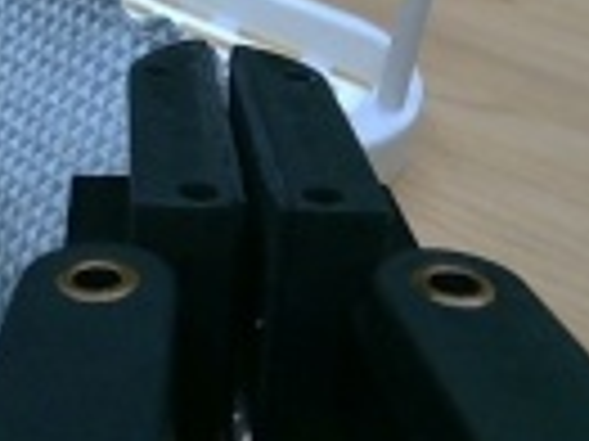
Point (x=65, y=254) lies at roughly 3 inches from the camera.
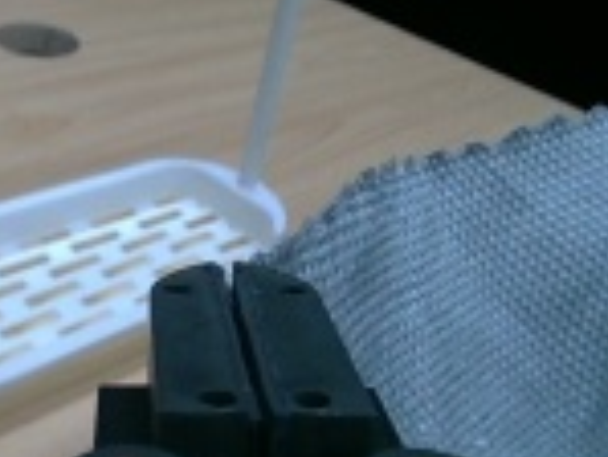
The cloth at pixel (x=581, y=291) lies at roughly 9 inches from the camera.
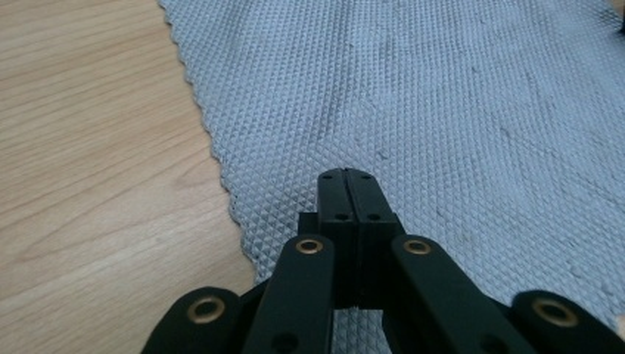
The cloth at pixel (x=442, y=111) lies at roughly 6 inches from the camera.
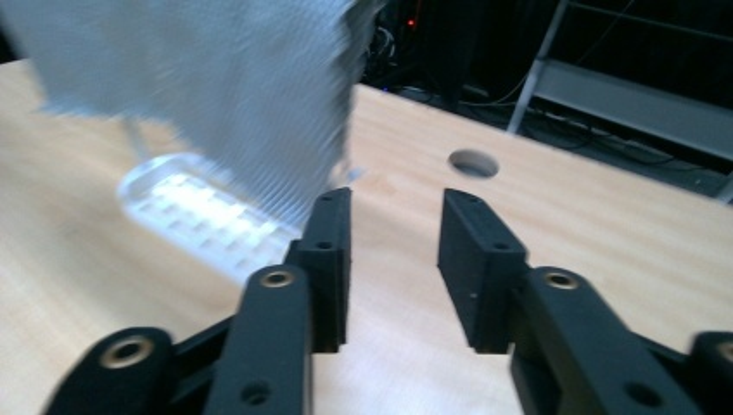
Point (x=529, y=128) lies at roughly 70 inches from the camera.
